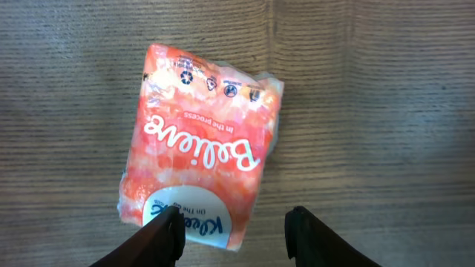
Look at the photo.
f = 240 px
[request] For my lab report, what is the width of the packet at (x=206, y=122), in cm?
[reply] I'd say 5.1 centimetres.
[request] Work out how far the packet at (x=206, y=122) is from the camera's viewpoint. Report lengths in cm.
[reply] The camera is 8.9 centimetres from the packet at (x=206, y=122).
